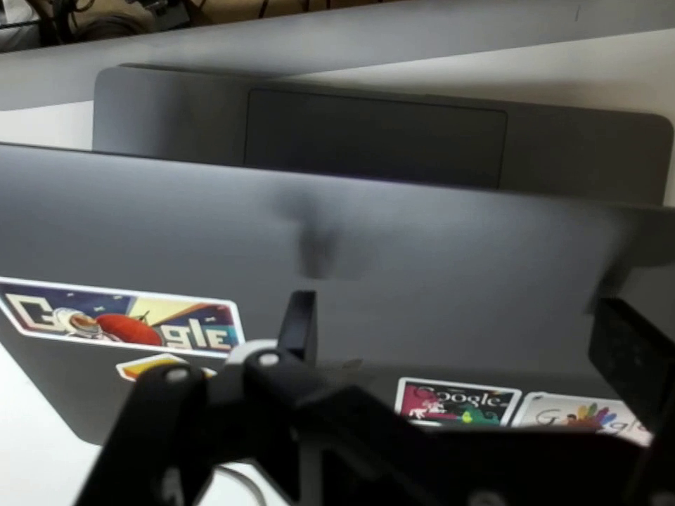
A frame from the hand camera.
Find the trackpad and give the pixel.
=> column 376, row 137
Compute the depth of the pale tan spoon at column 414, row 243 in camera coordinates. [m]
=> No pale tan spoon in view.
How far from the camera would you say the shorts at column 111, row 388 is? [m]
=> Not in view.
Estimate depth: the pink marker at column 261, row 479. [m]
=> No pink marker visible.
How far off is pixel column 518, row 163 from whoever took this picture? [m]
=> 0.264
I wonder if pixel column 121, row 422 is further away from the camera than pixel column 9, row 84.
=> No.
